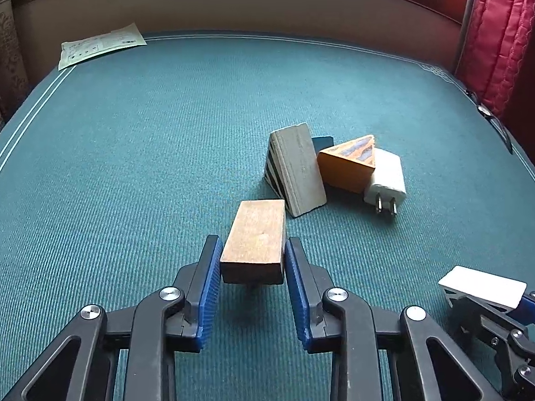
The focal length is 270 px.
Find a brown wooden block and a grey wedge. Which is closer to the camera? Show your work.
Brown wooden block: at (256, 236), depth ≈ 12.2 cm
Grey wedge: at (297, 175), depth ≈ 17.2 cm
Depths: 12.2 < 17.2
Answer: brown wooden block
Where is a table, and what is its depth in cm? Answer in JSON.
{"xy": [122, 162], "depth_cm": 19.2}
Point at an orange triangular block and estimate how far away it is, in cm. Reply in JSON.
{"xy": [348, 162], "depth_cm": 17.4}
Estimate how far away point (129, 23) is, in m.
0.413
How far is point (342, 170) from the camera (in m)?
0.179
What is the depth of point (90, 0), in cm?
36.4
